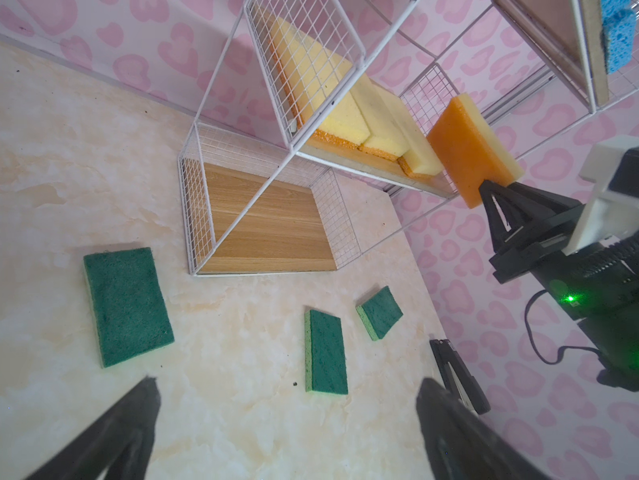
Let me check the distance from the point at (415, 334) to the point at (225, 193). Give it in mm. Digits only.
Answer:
532
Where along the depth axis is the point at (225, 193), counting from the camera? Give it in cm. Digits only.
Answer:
44.4
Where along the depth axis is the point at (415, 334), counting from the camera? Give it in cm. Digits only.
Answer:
67.2
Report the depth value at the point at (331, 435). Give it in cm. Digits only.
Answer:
39.9
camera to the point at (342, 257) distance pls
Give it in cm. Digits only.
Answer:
61.0
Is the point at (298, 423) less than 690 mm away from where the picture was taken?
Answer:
Yes.
